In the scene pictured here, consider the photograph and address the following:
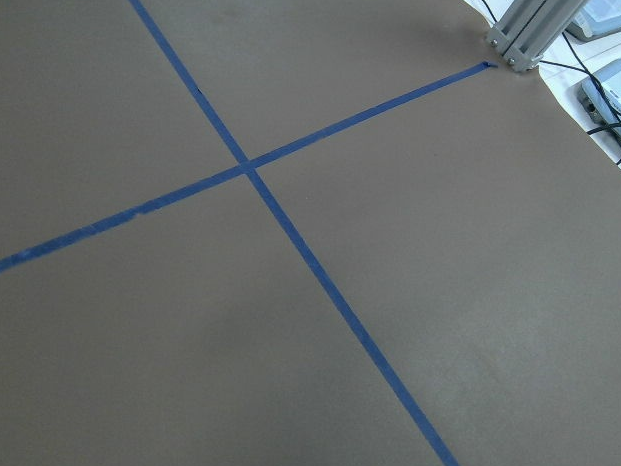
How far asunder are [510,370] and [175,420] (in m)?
0.271

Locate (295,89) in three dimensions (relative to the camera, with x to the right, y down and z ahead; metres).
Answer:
(-0.015, -0.147, 0.471)

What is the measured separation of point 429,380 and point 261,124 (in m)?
0.273

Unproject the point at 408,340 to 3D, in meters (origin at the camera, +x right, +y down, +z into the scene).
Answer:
(0.080, 0.088, 0.380)

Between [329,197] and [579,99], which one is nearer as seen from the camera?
[329,197]

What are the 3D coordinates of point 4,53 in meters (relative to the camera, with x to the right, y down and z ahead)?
(-0.270, -0.158, 0.407)

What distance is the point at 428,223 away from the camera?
0.438m

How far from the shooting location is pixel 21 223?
34.5cm

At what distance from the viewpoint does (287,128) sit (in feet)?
1.464

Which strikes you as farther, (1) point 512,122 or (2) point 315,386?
(1) point 512,122

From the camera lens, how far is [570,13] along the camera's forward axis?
49.8 cm

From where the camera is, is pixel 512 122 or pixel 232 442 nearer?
pixel 232 442

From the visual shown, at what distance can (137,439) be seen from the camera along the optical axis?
302 millimetres

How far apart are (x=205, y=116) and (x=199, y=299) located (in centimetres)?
17.7

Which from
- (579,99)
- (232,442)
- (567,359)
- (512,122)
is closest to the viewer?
(232,442)

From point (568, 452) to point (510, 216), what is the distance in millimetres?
216

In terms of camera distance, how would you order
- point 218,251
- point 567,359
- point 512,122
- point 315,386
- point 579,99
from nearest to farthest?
point 315,386 < point 218,251 < point 567,359 < point 512,122 < point 579,99

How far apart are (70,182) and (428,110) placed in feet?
1.184

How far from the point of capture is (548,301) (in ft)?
1.416

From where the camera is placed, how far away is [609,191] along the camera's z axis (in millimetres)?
520

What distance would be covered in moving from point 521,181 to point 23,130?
1.558 ft

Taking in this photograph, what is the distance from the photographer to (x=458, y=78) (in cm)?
54.2

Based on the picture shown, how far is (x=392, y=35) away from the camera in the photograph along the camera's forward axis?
1.796 feet
